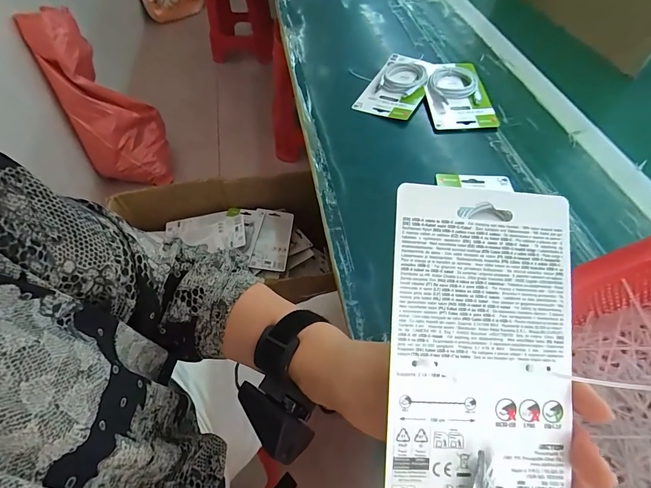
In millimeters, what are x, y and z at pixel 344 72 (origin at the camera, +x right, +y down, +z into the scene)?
(37, -338, 697)

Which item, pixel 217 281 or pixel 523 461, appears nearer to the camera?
pixel 523 461

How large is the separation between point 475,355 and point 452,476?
0.06 m

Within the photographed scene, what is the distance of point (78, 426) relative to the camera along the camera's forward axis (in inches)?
7.22

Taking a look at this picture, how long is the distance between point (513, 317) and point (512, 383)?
0.04 metres

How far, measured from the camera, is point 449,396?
0.19 m

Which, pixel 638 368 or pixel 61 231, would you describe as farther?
pixel 638 368

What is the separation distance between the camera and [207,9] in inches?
89.44

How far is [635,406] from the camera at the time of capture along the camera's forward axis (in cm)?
25.0

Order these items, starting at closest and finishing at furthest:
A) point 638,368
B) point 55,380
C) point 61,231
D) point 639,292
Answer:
point 55,380
point 61,231
point 638,368
point 639,292

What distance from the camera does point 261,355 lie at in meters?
0.27

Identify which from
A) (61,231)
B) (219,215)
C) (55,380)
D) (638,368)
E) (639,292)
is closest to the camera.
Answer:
(55,380)

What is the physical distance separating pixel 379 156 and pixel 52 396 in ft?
1.79

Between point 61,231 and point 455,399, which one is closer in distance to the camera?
point 455,399

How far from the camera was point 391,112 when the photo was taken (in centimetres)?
58.3

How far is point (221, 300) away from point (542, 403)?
23.3 centimetres

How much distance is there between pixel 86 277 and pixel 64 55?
1.38m

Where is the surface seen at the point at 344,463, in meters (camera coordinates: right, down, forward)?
(0.041, 0.475, 0.767)

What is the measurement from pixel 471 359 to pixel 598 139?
526 millimetres

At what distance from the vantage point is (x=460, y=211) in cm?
19.5

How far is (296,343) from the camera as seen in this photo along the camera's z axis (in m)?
0.25

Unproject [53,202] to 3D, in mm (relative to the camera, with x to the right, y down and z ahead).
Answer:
(-172, -26, 224)

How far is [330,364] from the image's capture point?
229 millimetres
